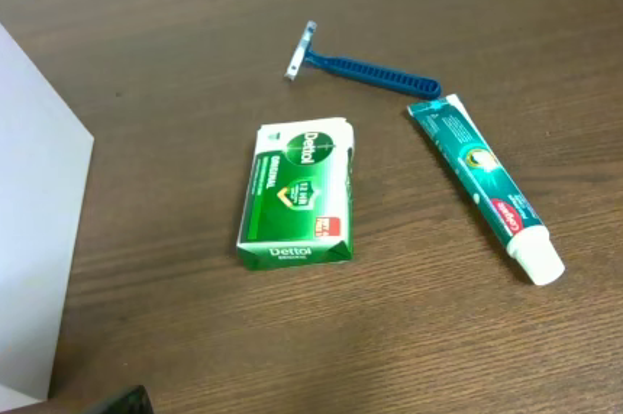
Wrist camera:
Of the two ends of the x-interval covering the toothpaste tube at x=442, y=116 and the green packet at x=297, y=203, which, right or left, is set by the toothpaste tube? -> right
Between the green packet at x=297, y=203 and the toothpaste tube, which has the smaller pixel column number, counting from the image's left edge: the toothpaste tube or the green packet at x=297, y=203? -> the green packet
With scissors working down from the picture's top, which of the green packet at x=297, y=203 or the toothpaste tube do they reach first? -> the toothpaste tube
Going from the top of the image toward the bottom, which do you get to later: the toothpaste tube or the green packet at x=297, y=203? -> the green packet
